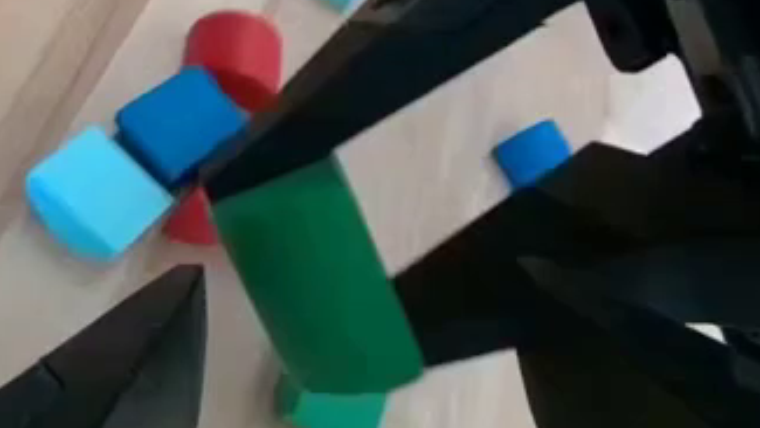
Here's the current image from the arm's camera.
Which is nearer in depth, the green block at x=291, y=228 or the blue half-round block at x=99, y=202?

green block

